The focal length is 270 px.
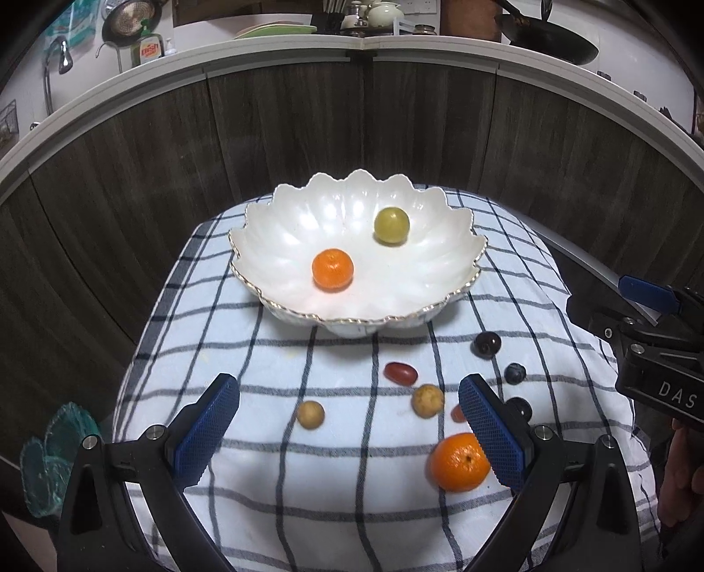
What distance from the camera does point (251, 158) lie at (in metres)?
0.52

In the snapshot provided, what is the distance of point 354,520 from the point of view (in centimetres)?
14.6

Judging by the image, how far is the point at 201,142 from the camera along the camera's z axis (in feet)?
1.37

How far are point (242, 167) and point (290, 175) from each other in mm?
140

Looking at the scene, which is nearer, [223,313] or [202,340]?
[202,340]

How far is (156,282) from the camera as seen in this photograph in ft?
1.66

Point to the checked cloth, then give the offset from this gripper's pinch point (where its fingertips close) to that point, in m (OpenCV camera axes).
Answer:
[264,462], offset (-0.065, 0.092, 0.045)

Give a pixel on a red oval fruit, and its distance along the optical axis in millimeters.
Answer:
[401, 373], 219 millimeters

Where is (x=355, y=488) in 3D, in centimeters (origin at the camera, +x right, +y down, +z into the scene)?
(0.5, 13.9, 16.4)

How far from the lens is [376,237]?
358mm

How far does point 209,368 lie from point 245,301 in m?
0.09

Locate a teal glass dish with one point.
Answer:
[49,458]

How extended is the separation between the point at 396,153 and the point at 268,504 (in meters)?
0.79

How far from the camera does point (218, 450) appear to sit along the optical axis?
0.591ft

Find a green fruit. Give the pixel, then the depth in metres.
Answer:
[392, 225], 0.325 metres

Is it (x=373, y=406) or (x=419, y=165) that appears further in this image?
(x=419, y=165)

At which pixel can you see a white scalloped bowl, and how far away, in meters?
(282,229), 0.344 meters

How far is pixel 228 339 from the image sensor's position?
0.26 m

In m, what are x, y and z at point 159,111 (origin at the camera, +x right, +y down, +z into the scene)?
(-0.349, -0.345, 0.312)

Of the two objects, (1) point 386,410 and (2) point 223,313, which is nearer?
(1) point 386,410

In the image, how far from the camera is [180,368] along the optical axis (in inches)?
9.12

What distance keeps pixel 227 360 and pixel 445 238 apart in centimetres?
28.8
